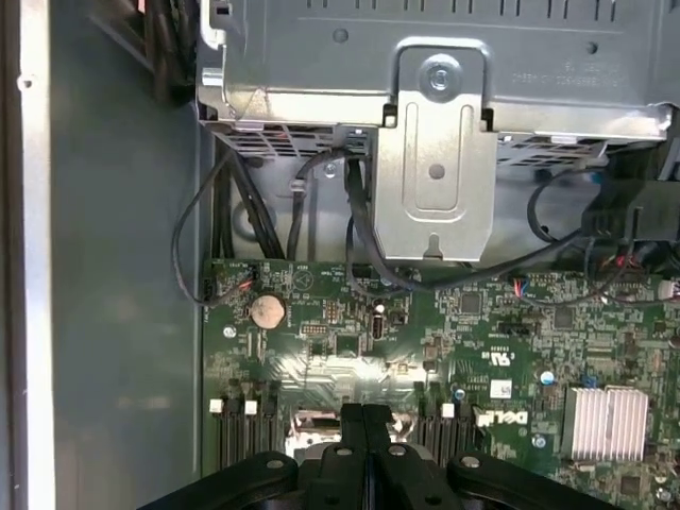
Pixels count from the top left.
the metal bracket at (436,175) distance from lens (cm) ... 17.0
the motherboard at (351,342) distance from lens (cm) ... 26.0
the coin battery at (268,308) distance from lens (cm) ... 25.2
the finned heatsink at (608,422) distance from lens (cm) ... 25.5
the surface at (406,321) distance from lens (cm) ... 25.9
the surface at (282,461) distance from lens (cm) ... 10.8
